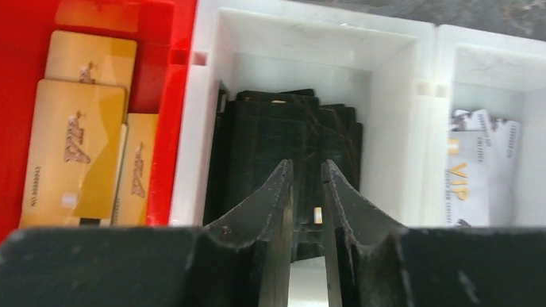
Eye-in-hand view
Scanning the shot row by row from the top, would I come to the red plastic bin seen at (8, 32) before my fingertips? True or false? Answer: True.
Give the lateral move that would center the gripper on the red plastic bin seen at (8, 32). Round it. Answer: My estimate is 6 in to the left.
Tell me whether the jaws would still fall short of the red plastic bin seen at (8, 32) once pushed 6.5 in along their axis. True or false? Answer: False.
